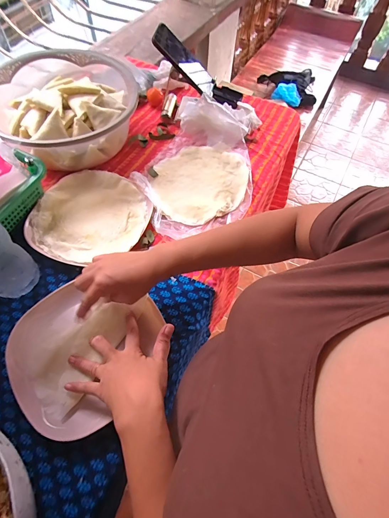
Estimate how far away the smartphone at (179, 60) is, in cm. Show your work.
Edges: (155, 30), (212, 93)
Physical size across the line of sight ~ 18.6 cm
Size in pixels = sqrt((212 - 155)**2 + (93 - 30)**2) = 85 px
Focal length ~ 280 px
Depth = focal length * physical size / size in pixels = 280 * 18.6 / 85 = 61.3 cm
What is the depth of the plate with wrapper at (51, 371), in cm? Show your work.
Edges: (146, 295), (60, 441)
Physical size across the line of sight ~ 25.0 cm
Size in pixels = sqrt((146 - 60)**2 + (441 - 295)**2) = 169 px
Depth = focal length * physical size / size in pixels = 280 * 25.0 / 169 = 41.4 cm
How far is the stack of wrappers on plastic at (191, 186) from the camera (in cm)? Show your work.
Edges: (135, 183), (245, 146)
Physical size across the line of sight ~ 24.9 cm
Size in pixels = sqrt((245 - 135)**2 + (183 - 146)**2) = 116 px
Depth = focal length * physical size / size in pixels = 280 * 24.9 / 116 = 60.1 cm
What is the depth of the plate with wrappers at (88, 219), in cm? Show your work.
Edges: (26, 219), (150, 218)
Physical size across the line of sight ~ 23.8 cm
Size in pixels = sqrt((150 - 26)**2 + (219 - 218)**2) = 124 px
Depth = focal length * physical size / size in pixels = 280 * 23.8 / 124 = 53.7 cm
